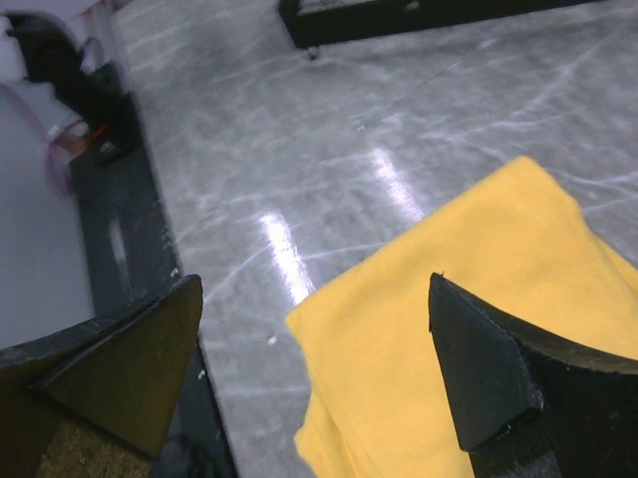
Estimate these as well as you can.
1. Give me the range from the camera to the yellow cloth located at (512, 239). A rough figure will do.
0.31 metres
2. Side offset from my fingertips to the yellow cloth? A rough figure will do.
right 0.15 metres
